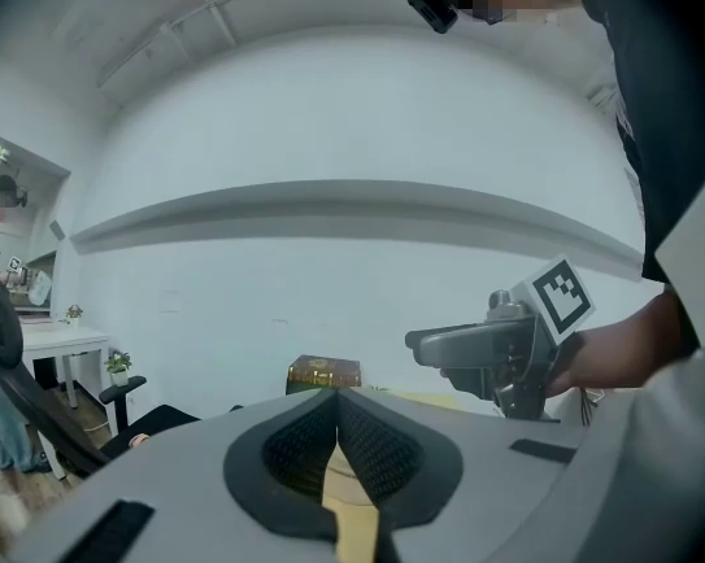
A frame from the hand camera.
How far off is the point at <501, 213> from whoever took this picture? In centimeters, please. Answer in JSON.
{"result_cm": 73.7}
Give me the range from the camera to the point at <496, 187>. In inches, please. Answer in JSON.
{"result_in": 24.6}
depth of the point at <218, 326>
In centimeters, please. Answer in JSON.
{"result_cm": 72.4}
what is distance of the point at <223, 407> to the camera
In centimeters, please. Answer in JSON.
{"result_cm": 67.1}
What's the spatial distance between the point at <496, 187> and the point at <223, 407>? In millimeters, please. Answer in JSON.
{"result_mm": 1453}
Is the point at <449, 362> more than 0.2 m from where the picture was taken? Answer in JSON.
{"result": false}
